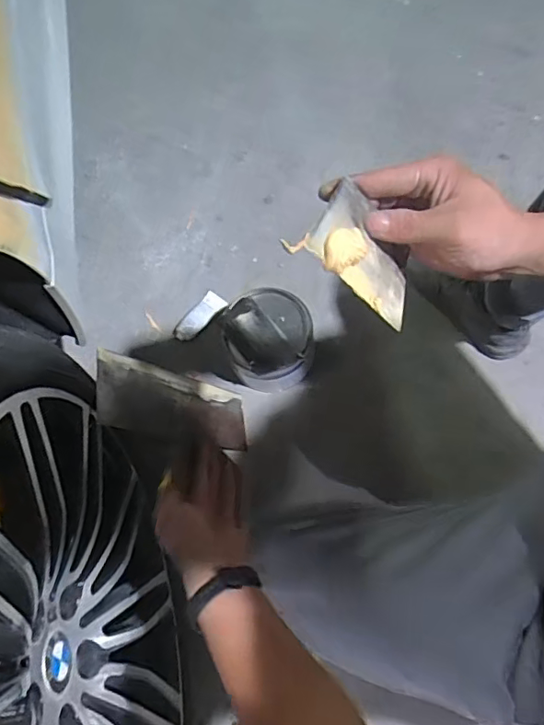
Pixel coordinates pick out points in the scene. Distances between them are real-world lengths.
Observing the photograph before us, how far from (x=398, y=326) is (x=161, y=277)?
2.295 ft

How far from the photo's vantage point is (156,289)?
100.8 centimetres

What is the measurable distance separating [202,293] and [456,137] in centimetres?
63.6

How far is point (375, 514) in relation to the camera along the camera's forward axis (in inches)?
24.18

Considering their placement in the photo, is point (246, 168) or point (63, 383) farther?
point (246, 168)

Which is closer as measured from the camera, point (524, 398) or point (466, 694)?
point (466, 694)

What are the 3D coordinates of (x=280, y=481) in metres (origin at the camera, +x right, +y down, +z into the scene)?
(0.013, 0.194, 0.884)

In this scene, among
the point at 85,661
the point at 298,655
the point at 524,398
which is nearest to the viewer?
the point at 298,655

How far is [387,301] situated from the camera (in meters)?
0.388

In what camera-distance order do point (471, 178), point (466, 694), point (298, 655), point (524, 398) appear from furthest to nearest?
point (524, 398)
point (466, 694)
point (298, 655)
point (471, 178)

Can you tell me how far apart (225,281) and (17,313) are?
39.4 centimetres

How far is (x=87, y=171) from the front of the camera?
1.087 m

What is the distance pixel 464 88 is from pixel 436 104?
0.070 meters

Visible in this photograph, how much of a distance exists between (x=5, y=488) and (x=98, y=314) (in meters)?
0.482

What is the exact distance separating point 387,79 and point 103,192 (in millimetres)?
671

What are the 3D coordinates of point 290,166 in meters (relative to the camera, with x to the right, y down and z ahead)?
(0.038, -0.405, 1.097)

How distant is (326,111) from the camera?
114.9cm

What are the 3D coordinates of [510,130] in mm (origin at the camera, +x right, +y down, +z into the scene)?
(495, -483, 1101)

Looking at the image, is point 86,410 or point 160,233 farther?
point 160,233

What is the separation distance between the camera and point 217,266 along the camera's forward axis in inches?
39.97

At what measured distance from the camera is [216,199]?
105.6 centimetres

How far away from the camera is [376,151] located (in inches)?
45.48

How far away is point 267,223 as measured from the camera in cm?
103.1
